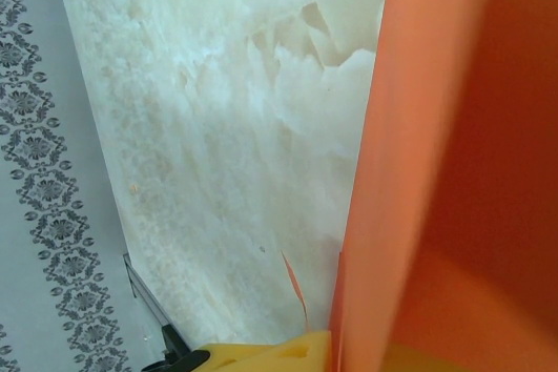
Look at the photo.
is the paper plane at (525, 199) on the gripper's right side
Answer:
yes
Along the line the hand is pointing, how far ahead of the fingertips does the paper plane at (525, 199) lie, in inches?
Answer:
0.3
